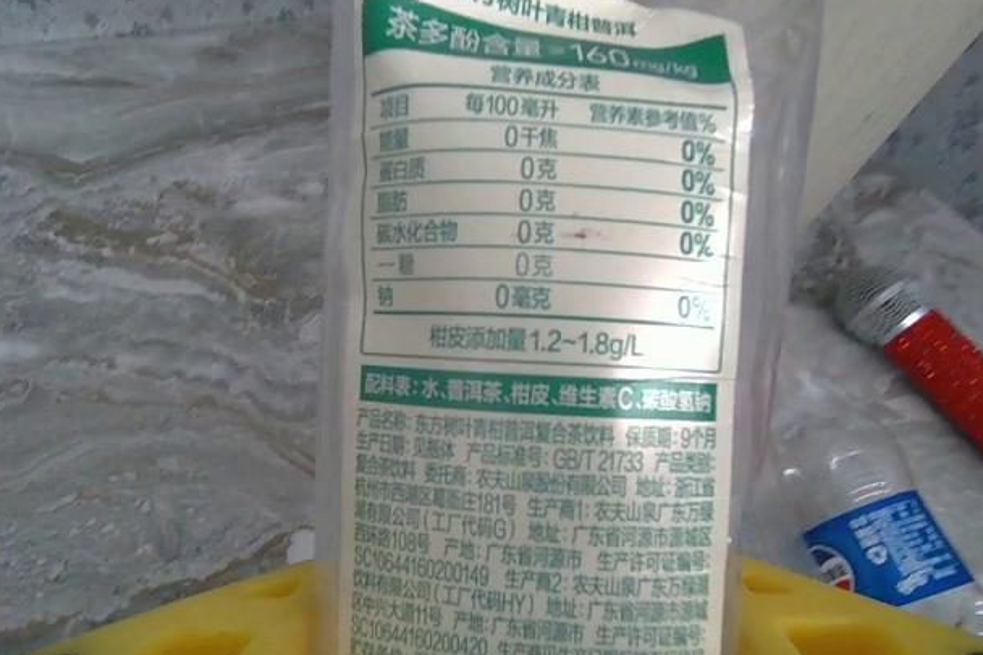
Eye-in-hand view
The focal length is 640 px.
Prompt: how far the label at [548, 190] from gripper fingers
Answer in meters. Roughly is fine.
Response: 0.06

